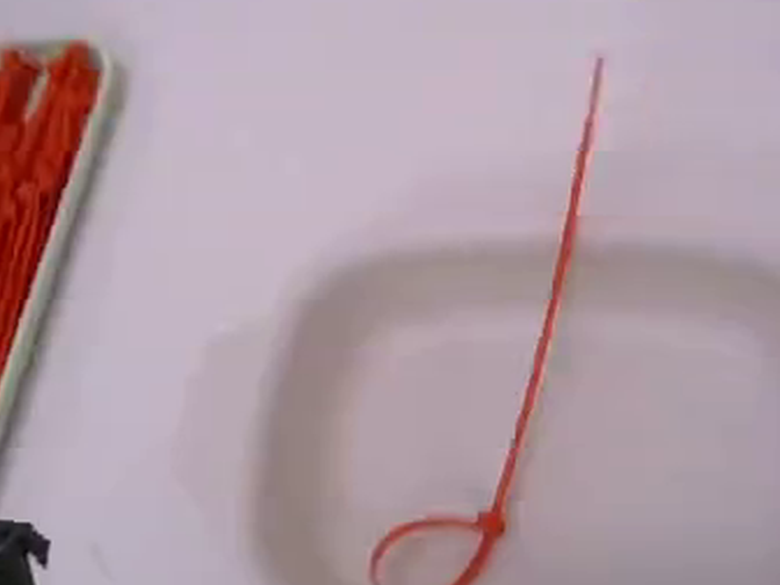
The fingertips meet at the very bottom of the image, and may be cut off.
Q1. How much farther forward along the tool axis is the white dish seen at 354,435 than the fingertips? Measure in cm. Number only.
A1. 19.4

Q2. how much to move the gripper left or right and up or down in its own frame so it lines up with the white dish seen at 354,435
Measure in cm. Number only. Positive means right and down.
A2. [-2.7, 13.5]

